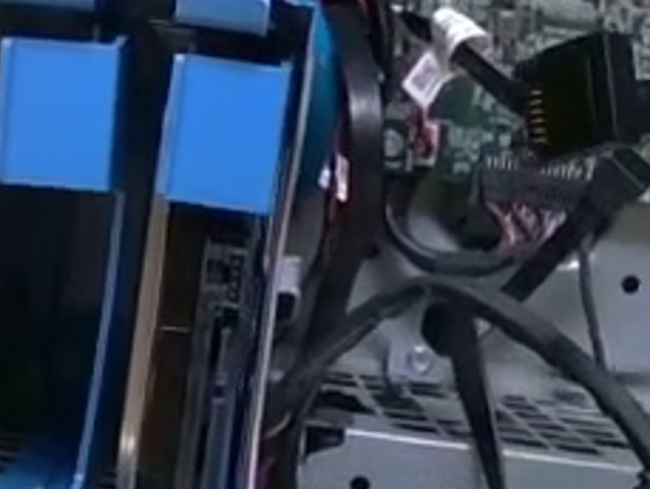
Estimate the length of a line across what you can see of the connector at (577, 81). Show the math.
True size ≈ 1.3 cm
Edges: (566, 44), (596, 145)
Size in the image = √((596 - 566)² + (145 - 44)²) = 105 px
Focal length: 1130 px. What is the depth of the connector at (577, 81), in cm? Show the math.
Distance from the camera = focal length × true size / size in the image = 1130 × 1.3 / 105 = 14.0 cm
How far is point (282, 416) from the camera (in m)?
0.243
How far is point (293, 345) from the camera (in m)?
0.255
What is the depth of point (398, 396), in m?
0.304
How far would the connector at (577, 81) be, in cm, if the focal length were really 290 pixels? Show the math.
Distance from the camera = focal length × true size / size in the image = 290 × 1.3 / 105 = 3.6 cm
